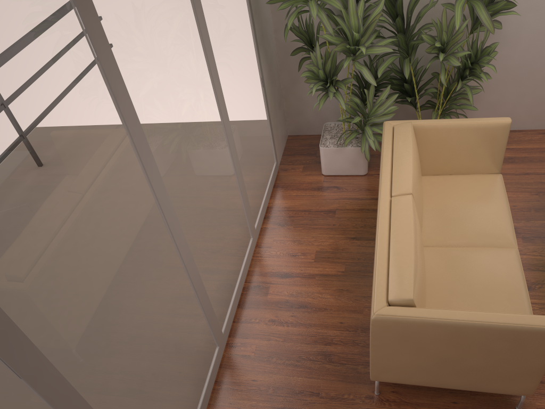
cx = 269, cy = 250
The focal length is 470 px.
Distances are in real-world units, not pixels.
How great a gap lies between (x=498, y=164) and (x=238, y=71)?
2.00 meters

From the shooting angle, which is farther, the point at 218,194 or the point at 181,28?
the point at 218,194

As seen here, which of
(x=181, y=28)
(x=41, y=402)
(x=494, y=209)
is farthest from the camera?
(x=494, y=209)

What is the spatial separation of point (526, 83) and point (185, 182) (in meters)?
3.33

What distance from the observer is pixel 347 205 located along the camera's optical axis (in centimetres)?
407

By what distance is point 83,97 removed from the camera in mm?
1667

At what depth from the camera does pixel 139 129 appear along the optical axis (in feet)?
6.64

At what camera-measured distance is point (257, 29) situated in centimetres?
375

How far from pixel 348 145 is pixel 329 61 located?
866 millimetres

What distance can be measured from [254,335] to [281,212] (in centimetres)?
128

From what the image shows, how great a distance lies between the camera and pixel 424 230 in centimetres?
317

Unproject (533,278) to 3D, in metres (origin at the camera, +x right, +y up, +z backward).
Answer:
(1.83, -0.19, -3.25)

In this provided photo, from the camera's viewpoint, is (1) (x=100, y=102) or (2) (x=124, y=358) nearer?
(1) (x=100, y=102)

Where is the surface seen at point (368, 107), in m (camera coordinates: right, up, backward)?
(0.81, 1.16, -3.83)

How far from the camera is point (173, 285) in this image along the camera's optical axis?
2426 mm

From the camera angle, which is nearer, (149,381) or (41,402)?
(41,402)

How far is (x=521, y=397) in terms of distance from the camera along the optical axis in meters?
2.57

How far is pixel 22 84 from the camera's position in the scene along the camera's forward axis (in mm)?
1389

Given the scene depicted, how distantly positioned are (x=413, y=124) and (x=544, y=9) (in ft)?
4.99

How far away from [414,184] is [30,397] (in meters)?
2.34

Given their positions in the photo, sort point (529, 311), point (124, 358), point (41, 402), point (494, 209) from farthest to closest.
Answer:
1. point (494, 209)
2. point (529, 311)
3. point (124, 358)
4. point (41, 402)

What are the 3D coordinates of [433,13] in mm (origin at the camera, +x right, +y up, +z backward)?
(1351, 1946, -3858)

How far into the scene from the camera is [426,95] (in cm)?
414
